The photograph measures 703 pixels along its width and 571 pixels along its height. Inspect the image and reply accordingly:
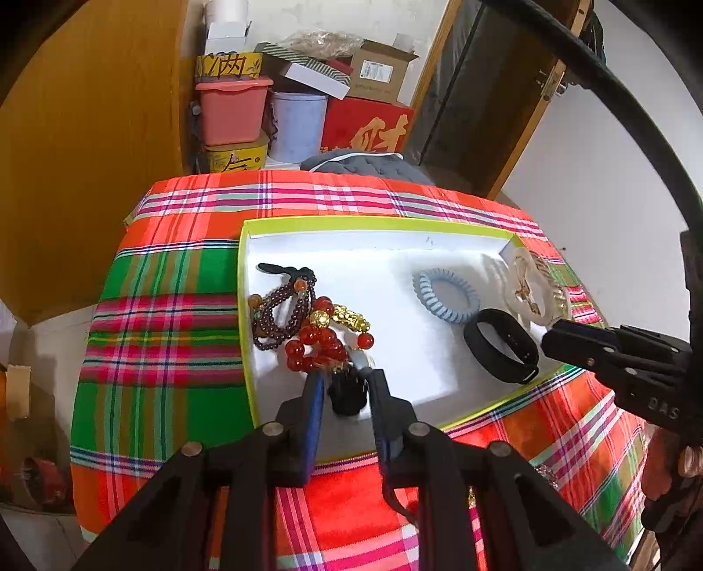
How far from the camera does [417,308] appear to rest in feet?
0.638

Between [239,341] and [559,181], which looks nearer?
[239,341]

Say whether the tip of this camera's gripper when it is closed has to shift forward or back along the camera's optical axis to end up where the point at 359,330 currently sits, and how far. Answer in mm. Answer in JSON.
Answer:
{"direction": "forward", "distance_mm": 20}

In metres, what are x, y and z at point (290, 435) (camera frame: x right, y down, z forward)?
(-0.018, 0.039, 0.074)

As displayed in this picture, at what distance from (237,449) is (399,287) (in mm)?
163

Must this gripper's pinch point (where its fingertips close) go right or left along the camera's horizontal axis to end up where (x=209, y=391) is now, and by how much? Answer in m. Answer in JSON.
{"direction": "left", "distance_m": 0.076}

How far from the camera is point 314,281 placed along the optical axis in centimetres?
17.2

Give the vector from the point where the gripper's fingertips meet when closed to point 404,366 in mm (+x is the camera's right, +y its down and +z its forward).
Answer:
(36, 2, 33)

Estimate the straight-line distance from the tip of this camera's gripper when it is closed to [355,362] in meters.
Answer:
0.008

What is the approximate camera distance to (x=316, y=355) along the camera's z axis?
0.135m

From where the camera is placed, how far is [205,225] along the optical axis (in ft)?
0.654

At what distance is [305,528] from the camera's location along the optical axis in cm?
9.8

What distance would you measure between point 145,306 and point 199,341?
53mm

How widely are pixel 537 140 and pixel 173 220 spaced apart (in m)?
2.066

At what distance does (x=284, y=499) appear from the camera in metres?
0.106

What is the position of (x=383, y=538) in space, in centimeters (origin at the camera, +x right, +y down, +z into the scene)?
(1.8, 12.1, 10.1)

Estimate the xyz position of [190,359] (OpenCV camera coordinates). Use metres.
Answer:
(-0.092, 0.031, 0.137)

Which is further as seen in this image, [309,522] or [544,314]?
[544,314]

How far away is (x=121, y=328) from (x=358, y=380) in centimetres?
15.6

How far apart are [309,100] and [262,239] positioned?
759mm

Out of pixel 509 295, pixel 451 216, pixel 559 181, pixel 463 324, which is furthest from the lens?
pixel 559 181

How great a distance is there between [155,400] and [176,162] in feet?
1.788

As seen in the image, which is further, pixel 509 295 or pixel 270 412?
pixel 509 295

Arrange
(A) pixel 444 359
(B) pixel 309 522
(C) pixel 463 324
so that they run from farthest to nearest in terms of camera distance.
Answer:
(C) pixel 463 324 → (A) pixel 444 359 → (B) pixel 309 522

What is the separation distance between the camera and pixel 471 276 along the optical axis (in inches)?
9.21

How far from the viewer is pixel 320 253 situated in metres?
0.203

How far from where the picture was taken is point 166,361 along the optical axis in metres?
0.131
